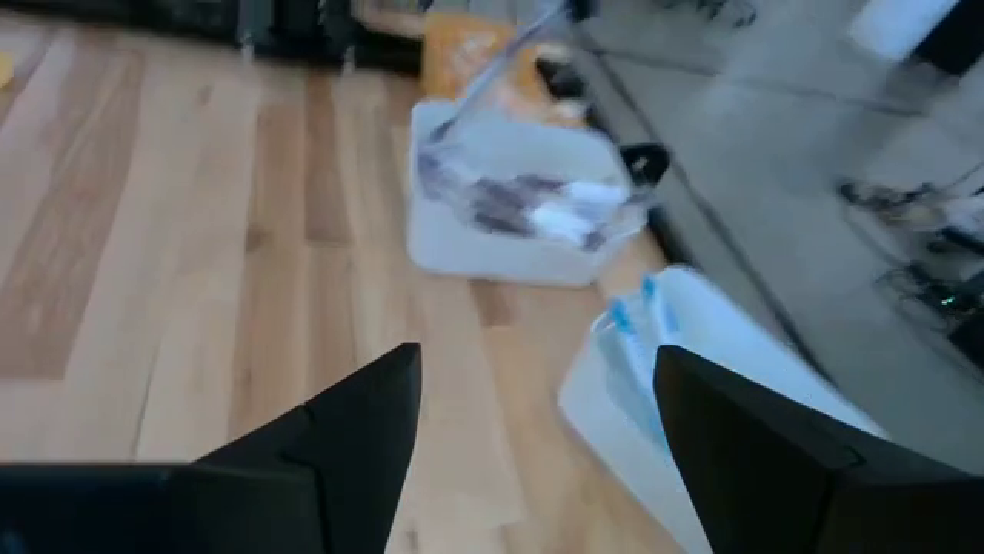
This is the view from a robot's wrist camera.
Question: With a tolerance of 2.8 cm, is the gripper pointed at the white bin at x=517, y=146? Return JSON.
Answer: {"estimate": true}

Question: What's the approach-axis offset to the white bin at x=517, y=146 from the fingertips in centimetres? Return JSON.
Answer: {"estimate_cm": 40.0}

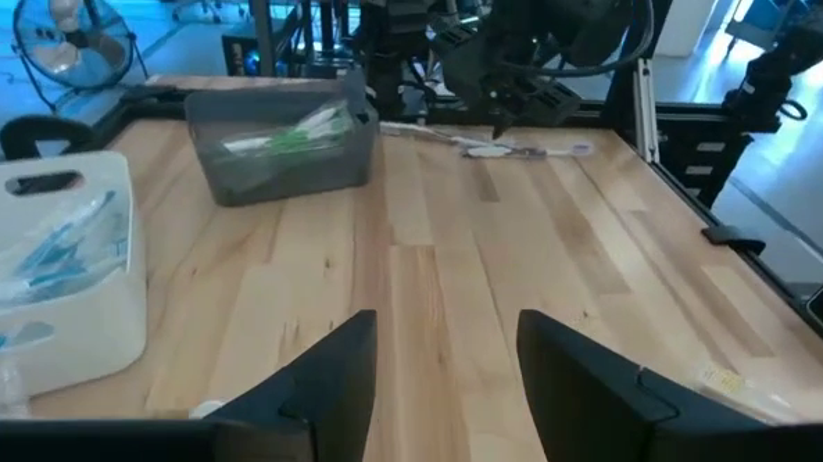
Question: What's the approach-axis offset to the white bin at x=79, y=330 from the fingertips in centimetres? Return JSON.
Answer: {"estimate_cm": 14.6}

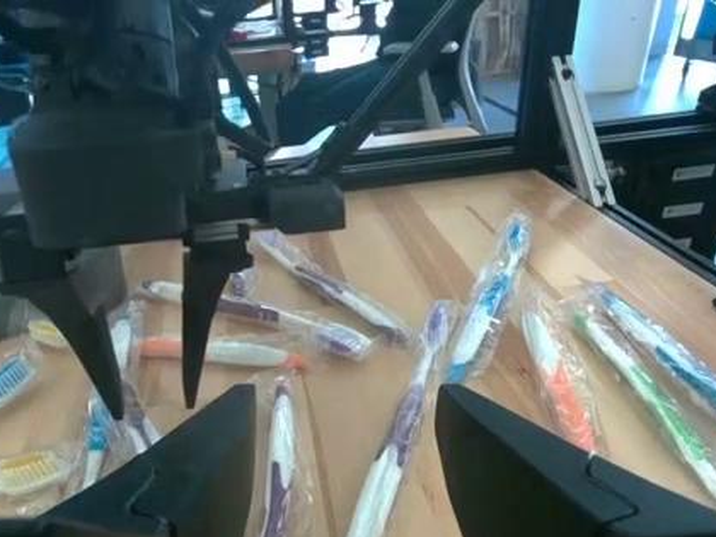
Question: What's the approach-axis offset to the purple-handled brush at x=387, y=469 from the fingertips in centimetres? Return JSON.
Answer: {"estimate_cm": 11.0}

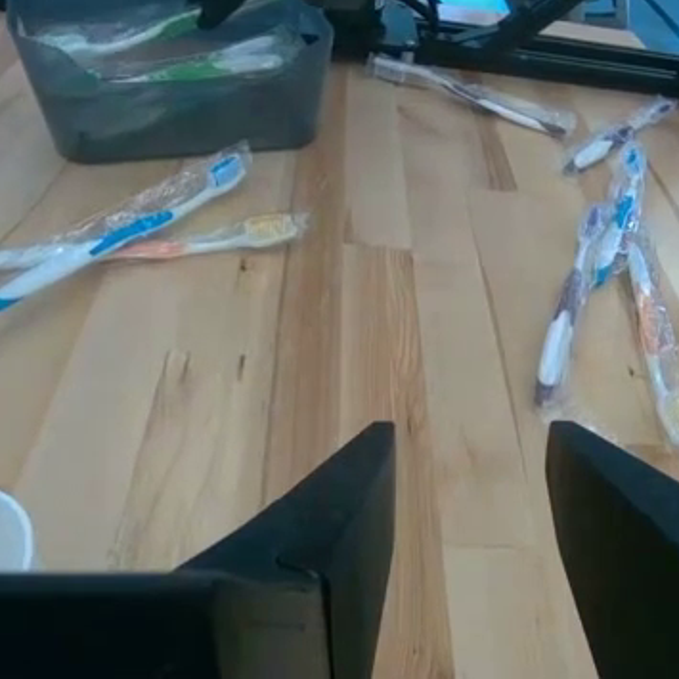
Question: What's the approach-axis offset to the toothbrush at x=226, y=171 from the fingertips in centimetres? Return JSON.
Answer: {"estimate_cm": 31.2}

